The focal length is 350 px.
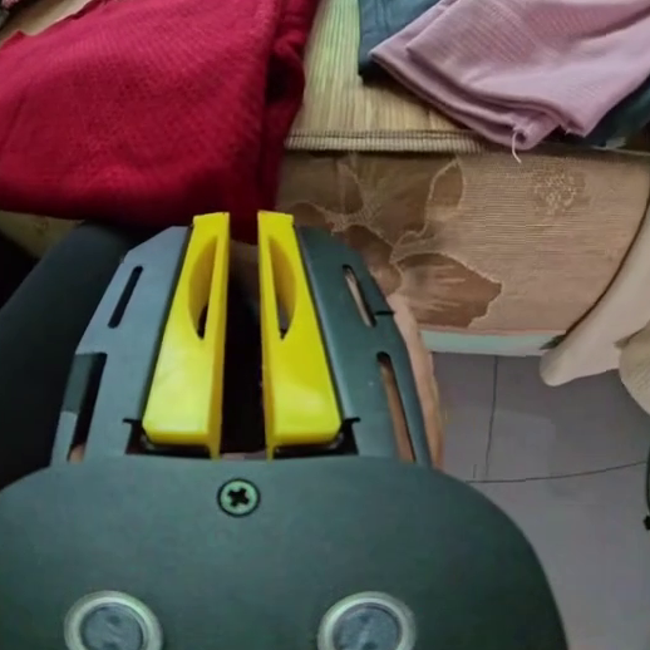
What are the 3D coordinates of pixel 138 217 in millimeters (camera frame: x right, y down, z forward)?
(-125, -69, 204)

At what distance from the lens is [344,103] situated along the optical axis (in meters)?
0.208

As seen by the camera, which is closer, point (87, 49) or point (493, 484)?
point (87, 49)

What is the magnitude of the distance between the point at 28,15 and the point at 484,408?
1.517m

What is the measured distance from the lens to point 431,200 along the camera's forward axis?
0.211 m

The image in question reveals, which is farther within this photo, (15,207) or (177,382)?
(15,207)

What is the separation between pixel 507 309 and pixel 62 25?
712 millimetres

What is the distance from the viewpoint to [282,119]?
19.8 cm

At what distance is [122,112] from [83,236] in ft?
0.349

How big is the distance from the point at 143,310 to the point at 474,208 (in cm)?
20.5

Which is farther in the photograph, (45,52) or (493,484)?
(493,484)

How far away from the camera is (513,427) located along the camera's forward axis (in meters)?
0.725

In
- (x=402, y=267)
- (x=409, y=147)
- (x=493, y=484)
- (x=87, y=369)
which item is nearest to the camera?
(x=87, y=369)

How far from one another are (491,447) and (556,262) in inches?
24.17

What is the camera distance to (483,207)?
0.207 m

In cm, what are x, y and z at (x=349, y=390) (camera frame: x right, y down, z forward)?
(0.5, 1.4, 7.4)

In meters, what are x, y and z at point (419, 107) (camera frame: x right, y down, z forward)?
(0.070, -0.138, 0.199)

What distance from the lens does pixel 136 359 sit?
0.225ft

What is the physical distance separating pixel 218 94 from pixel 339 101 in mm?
84

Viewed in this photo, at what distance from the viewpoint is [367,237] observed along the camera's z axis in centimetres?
23.5

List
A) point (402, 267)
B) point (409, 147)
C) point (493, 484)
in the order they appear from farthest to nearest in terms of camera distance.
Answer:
point (493, 484) → point (402, 267) → point (409, 147)

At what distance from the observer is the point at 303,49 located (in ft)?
0.685

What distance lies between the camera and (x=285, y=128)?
200mm
